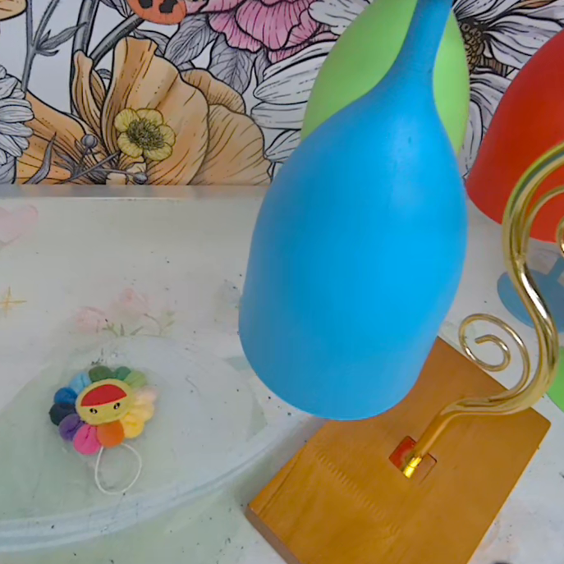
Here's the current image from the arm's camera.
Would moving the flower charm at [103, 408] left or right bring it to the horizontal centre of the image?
right

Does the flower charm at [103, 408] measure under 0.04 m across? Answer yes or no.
no

